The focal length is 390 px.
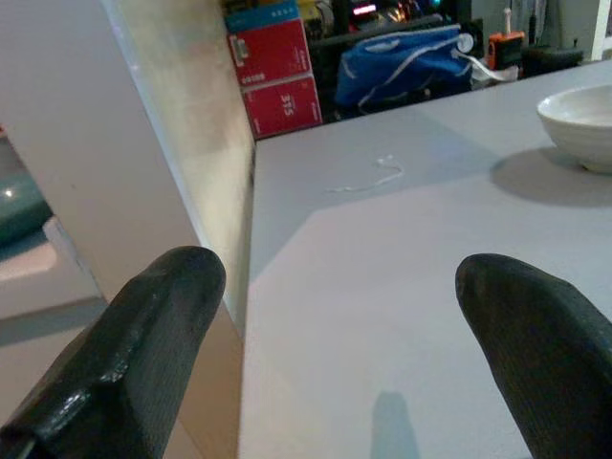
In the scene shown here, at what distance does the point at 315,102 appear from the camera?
0.809 metres

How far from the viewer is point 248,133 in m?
0.767

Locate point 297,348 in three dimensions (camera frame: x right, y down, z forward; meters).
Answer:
(-0.009, 0.082, 0.272)

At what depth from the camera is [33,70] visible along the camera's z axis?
22.4 cm

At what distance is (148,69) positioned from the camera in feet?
0.851

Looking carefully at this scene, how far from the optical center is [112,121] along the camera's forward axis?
0.790 feet

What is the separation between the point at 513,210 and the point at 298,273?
20.9cm

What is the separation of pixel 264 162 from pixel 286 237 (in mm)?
291

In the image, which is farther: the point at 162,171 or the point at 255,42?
the point at 255,42

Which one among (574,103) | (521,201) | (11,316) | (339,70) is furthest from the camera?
(339,70)

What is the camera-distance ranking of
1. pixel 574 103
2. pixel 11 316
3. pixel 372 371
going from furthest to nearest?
pixel 574 103, pixel 11 316, pixel 372 371

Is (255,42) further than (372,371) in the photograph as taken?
Yes

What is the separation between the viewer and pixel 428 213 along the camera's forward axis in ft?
1.294

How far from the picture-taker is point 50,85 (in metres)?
0.229

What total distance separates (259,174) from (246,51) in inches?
12.00

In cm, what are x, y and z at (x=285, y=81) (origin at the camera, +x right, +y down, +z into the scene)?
(-5.2, -30.0, 78.6)

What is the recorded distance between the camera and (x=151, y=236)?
0.282m

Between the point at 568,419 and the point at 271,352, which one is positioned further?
the point at 271,352

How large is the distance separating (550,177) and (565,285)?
0.392m

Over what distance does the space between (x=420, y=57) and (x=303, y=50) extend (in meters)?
0.255

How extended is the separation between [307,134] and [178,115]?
0.470m

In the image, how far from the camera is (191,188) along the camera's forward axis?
0.294 metres

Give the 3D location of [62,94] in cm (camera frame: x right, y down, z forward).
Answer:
(-14.8, -8.2, 23.1)
